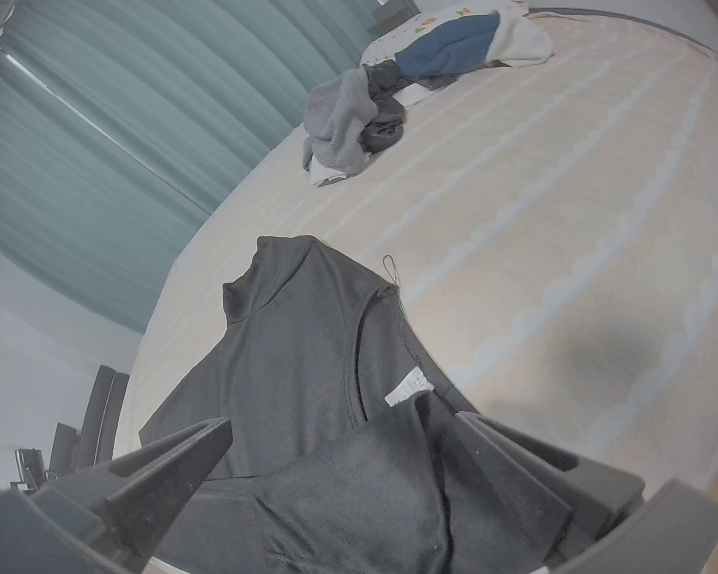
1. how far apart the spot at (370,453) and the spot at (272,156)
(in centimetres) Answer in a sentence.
The vector from the spot at (370,453) to the spot at (272,156) has a length of 111.8 centimetres.
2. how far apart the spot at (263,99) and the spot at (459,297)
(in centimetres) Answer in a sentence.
The vector from the spot at (263,99) to the spot at (459,297) has a length of 153.5 centimetres.
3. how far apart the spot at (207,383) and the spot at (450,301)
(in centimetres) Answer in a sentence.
The vector from the spot at (207,383) to the spot at (450,301) has a length of 33.8 centimetres.
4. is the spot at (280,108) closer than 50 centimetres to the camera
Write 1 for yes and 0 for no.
0
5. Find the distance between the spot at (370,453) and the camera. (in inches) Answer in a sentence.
The spot at (370,453) has a depth from the camera of 5.3 inches.
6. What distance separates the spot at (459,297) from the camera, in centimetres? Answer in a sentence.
The spot at (459,297) sits 17.0 centimetres from the camera.
